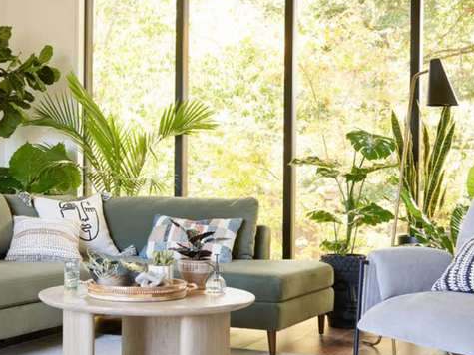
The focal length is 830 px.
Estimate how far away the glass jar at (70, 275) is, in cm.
345.7
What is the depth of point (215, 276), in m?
3.381
